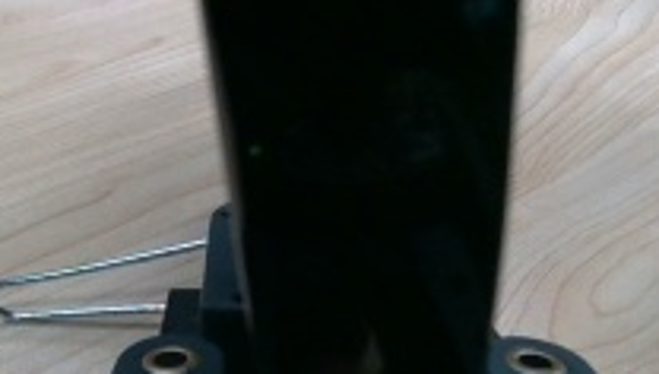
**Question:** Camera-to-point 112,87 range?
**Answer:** The camera is 27.6 cm from point 112,87.

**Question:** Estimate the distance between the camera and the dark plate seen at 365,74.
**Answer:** It's 4.8 cm away.

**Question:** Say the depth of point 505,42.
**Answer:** I'd estimate 4.8 cm.

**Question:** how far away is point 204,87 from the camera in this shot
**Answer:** The depth is 28.6 cm.

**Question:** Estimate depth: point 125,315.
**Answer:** Looks like 17.5 cm.

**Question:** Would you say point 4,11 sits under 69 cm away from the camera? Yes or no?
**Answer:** Yes.

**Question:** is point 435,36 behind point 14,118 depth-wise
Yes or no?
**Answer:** No.

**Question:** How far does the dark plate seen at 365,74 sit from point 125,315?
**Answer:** Straight line: 14.5 cm.

